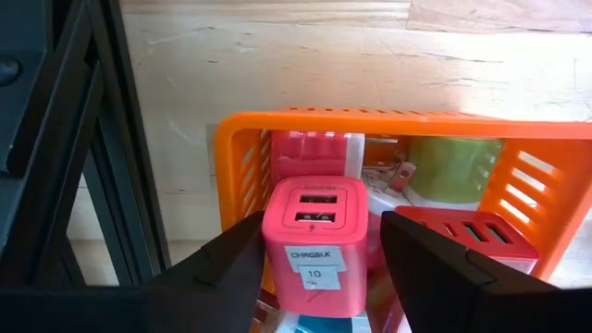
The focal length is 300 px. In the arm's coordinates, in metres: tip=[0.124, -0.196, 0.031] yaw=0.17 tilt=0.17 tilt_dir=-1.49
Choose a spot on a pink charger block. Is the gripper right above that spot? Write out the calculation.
Pink charger block: pixel (315, 218)
Going straight down, the gripper lands at: (326, 221)
Offset right in the picture ≈ -0.005 m
Offset up in the picture ≈ 0.013 m
Picture right, in the arm's axes = (cos(yaw), sin(yaw)) = (cos(0.17), sin(0.17)) = (0.986, 0.169)
Picture up, in the arm's axes = (-sin(yaw), cos(yaw)) = (-0.169, 0.986)
Move = offset right · picture right + offset up · picture up = -0.005 · (0.986, 0.169) + 0.013 · (-0.169, 0.986) = (-0.007, 0.012) m
Target = tip + move = (0.124, -0.196) + (-0.007, 0.012) = (0.117, -0.184) m
Distance to move = √((-0.007)² + 0.012²) = 0.014 m
Lined up (within 0.02 m)? 0.014 < 0.02, so yes
